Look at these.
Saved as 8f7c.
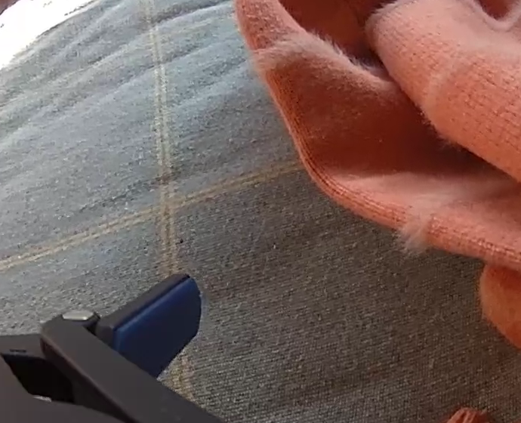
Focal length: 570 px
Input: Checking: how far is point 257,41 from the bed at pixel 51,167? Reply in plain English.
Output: The distance separating point 257,41 and the bed at pixel 51,167 is roughly 15.6 centimeters.
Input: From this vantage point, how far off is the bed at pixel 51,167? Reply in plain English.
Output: The bed at pixel 51,167 appears at a camera distance of 31.4 centimeters.
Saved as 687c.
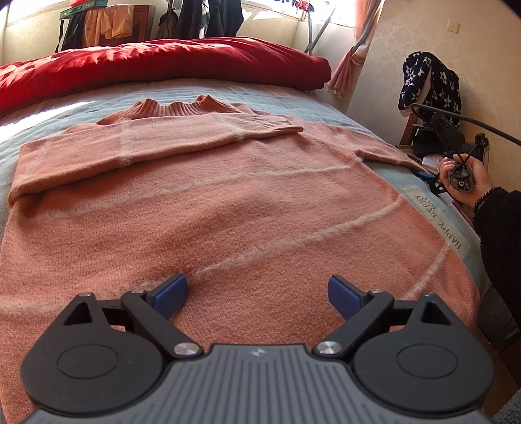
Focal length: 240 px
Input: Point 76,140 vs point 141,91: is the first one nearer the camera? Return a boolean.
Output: True
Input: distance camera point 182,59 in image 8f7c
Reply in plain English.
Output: The estimated depth of point 182,59 in image 8f7c from the camera is 34.1 centimeters.
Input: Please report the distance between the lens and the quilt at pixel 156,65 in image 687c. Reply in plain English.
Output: The z-distance from the camera to the quilt at pixel 156,65 in image 687c is 51.8 centimeters.
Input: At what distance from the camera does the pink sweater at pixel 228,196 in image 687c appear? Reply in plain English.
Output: The camera is separated from the pink sweater at pixel 228,196 in image 687c by 20.9 centimeters.
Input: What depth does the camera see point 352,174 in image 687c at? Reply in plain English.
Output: Along the camera's viewing axis, point 352,174 in image 687c is 31.9 centimeters out.
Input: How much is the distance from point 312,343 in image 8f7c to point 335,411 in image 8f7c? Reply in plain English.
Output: A string stretched from point 312,343 in image 8f7c to point 335,411 in image 8f7c would measure 2.8 centimeters.
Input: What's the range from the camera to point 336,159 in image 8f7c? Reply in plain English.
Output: Relative to the camera, point 336,159 in image 8f7c sits at a depth of 21.3 centimeters.
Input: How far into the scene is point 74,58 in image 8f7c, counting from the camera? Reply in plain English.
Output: From the lens, point 74,58 in image 8f7c is about 38.6 centimeters away.
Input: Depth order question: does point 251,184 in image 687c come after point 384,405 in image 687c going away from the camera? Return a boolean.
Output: True
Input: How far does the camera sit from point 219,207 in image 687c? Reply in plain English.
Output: The picture puts point 219,207 in image 687c at a depth of 19.6 centimeters.
